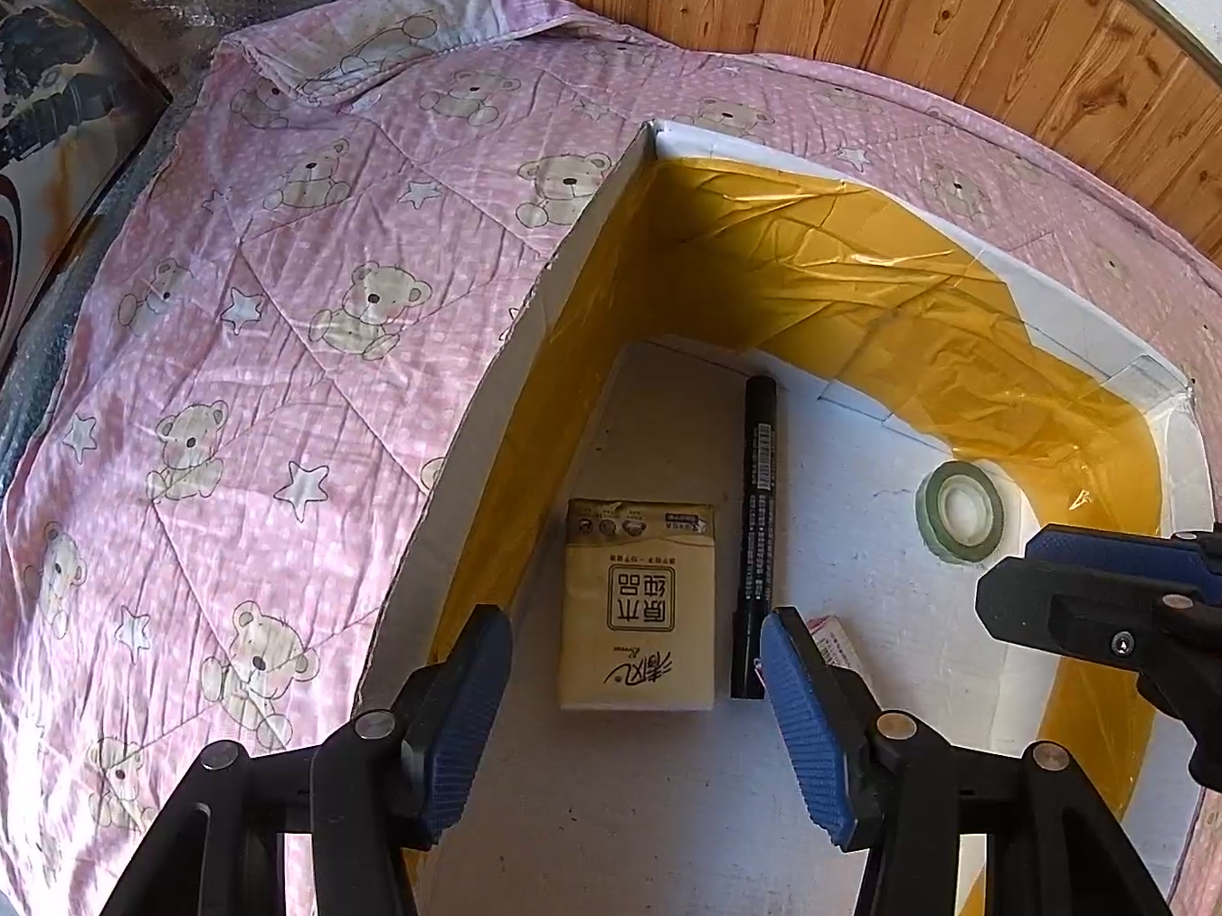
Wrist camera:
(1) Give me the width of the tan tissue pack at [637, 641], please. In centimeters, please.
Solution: 5.2 cm.
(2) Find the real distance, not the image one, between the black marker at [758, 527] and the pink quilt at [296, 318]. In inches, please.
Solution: 9.9 in.
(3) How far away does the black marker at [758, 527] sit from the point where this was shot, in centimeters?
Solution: 21.1 cm.
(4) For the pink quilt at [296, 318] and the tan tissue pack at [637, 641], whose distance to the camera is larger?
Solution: The pink quilt.
